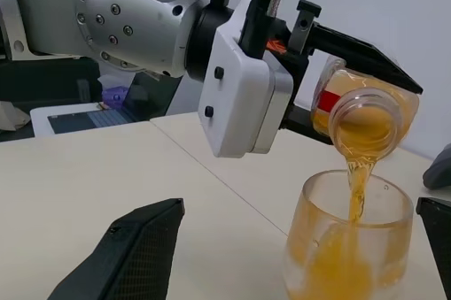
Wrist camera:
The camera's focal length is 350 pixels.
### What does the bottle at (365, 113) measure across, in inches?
For the bottle at (365, 113), the width is 2.1 in.

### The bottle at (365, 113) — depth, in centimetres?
In this image, the depth of the bottle at (365, 113) is roughly 17.8 cm.

